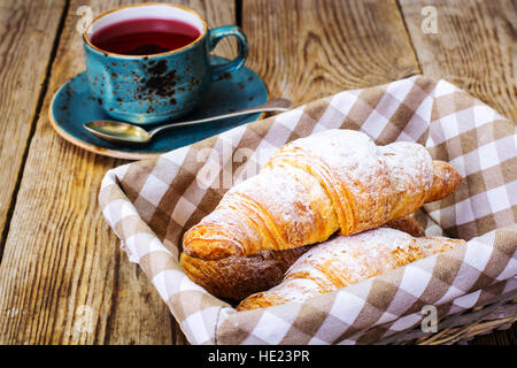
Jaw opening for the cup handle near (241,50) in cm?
2.6
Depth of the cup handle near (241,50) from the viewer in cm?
59.7
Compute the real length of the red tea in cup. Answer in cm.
7.2
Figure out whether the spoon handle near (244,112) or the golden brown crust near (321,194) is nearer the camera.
golden brown crust
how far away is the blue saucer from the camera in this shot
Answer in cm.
59.1
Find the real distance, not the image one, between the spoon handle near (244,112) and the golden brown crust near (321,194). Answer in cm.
13.4
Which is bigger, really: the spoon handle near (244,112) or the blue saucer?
blue saucer
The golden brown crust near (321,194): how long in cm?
14.5
